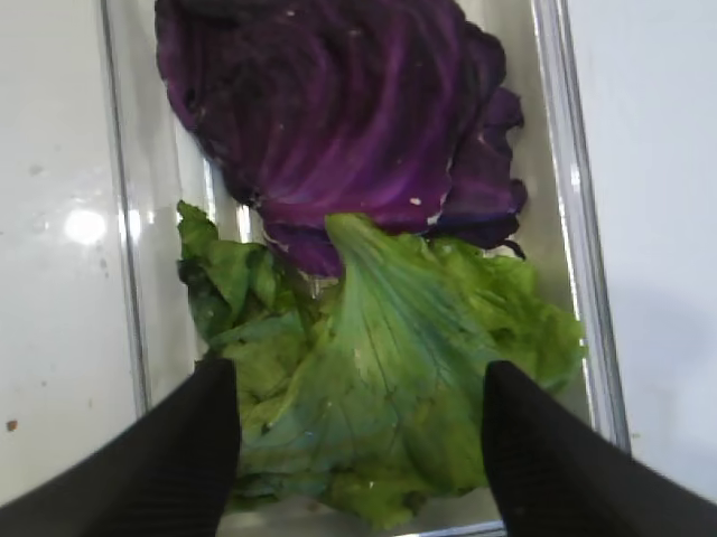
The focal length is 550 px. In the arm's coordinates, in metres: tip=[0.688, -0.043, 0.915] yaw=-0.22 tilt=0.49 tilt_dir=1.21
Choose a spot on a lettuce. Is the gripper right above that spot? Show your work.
Lettuce: at (391, 369)
Going straight down, the gripper lands at: (346, 374)
Gap right in the picture ≈ 0.014 m
Gap up in the picture ≈ 0.002 m
Picture right, in the arm's axes = (cos(yaw), sin(yaw)) = (cos(-0.22), sin(-0.22)) = (0.976, -0.218)
Picture up, in the arm's axes = (-sin(yaw), cos(yaw)) = (0.218, 0.976)
Move = gap right * picture right + gap up * picture up = 0.014 * (0.976, -0.218) + 0.002 * (0.218, 0.976) = (0.014, -0.001) m
Goal = tip + move = (0.688, -0.043) + (0.014, -0.001) = (0.702, -0.044) m
Distance to move = sqrt(0.014^2 + (-0.001)^2) = 0.014 m
Lined up (within 0.02 m)? 0.014 < 0.02, so yes
